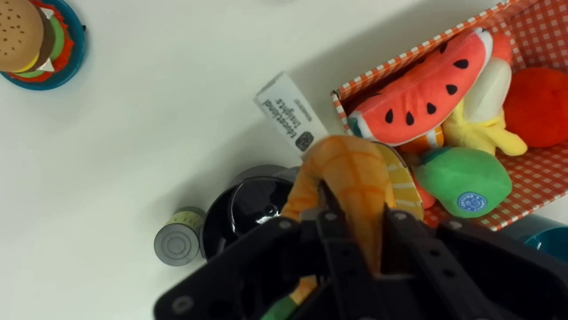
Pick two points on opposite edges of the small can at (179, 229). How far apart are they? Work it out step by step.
Physical size ≈ 6.1 cm
Endpoints: (175, 266), (182, 207)
Size in pixels = √((182 - 175)² + (266 - 207)²) = 59 px
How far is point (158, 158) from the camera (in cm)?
35.6
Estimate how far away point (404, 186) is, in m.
0.256
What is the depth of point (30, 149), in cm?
34.5
